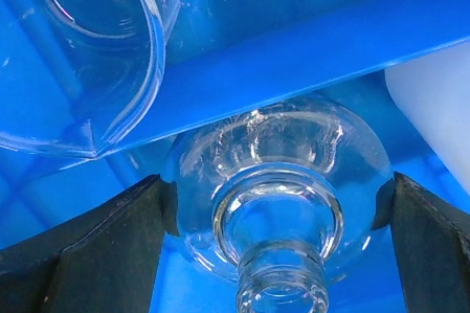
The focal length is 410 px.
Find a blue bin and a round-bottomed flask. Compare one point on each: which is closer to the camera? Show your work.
Blue bin: pixel (242, 56), depth ~ 14.8 cm
Round-bottomed flask: pixel (280, 181), depth ~ 11.5 cm
Compare the depths: 11.5 < 14.8
Closer: round-bottomed flask
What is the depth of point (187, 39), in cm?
15.8
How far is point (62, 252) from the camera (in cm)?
7.9
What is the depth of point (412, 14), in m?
0.130
